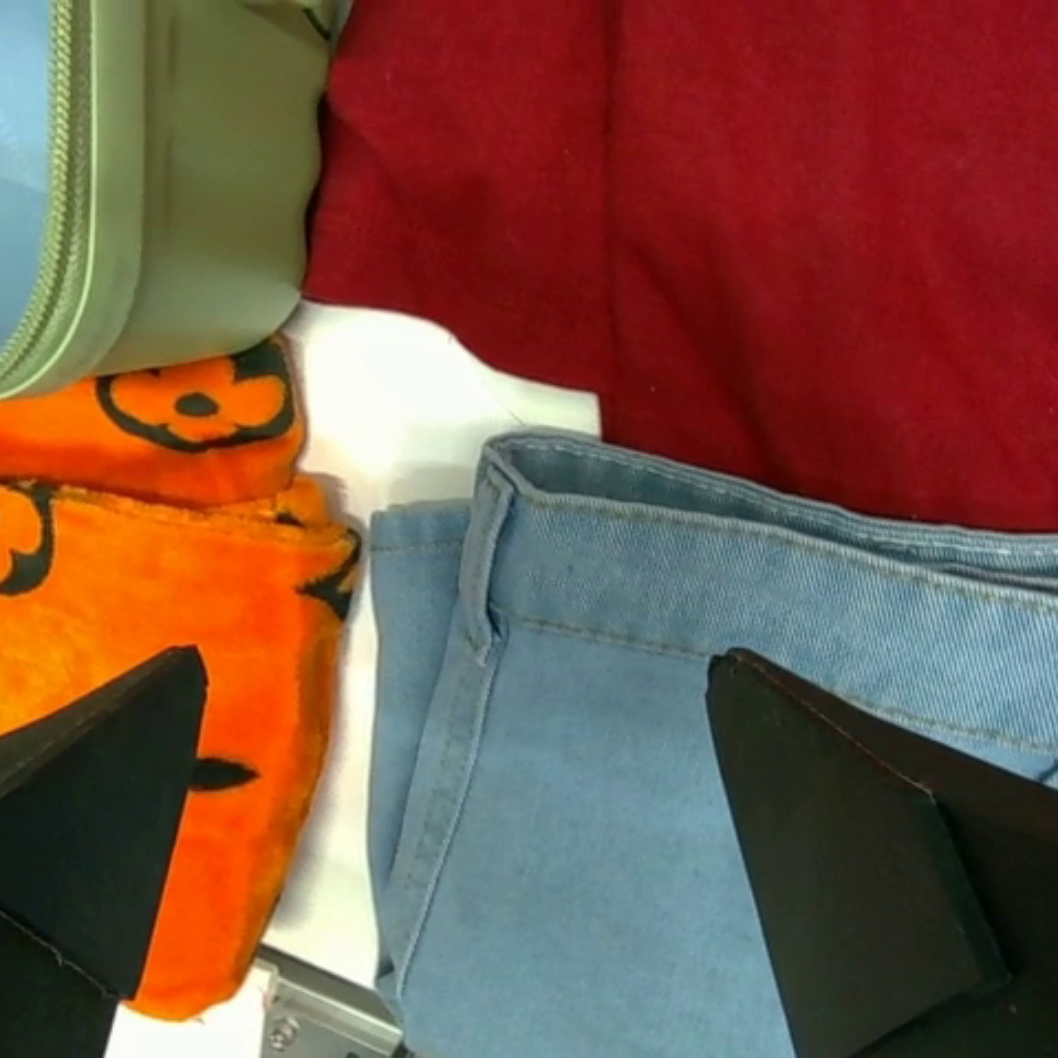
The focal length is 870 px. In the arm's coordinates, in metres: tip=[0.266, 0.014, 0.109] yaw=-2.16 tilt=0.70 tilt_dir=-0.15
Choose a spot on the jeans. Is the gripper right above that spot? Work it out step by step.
Jeans: at (565, 902)
Spot straight below the gripper: (559, 557)
Offset right in the picture ~ -0.001 m
Offset up in the picture ~ -0.117 m
Picture right, in the arm's axes = (cos(yaw), sin(yaw)) = (cos(-2.16), sin(-2.16)) = (-0.556, -0.831)
Picture up, in the arm's axes = (-sin(yaw), cos(yaw)) = (0.831, -0.556)
Move = offset right * picture right + offset up * picture up = -0.001 * (-0.556, -0.831) + (-0.117) * (0.831, -0.556) = (-0.097, 0.066) m
New position = tip + move = (0.266, 0.014) + (-0.097, 0.066) = (0.169, 0.080) m
Length of the move = sqrt((-0.097)**2 + 0.066**2) = 0.117 m
Lined up (within 0.02 m)? 0.117 >= 0.02, so no
